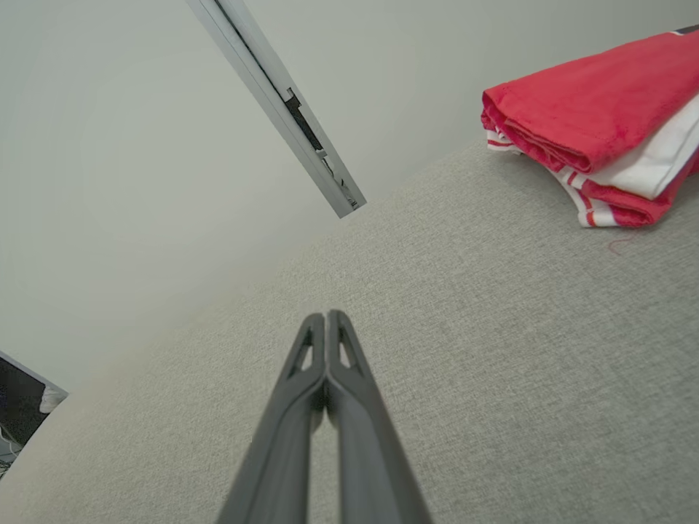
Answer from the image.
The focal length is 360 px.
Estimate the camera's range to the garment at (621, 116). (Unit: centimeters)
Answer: 19.9 centimeters
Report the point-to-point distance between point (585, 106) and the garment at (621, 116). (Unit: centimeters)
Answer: 2.7 centimeters
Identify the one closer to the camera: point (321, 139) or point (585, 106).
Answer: point (585, 106)
